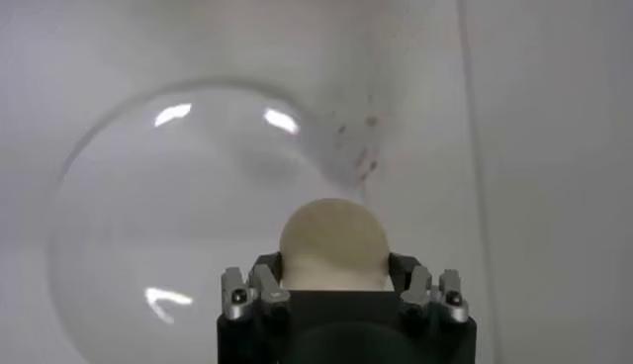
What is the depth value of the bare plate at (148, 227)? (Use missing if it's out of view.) 33 centimetres
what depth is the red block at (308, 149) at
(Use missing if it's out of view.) missing
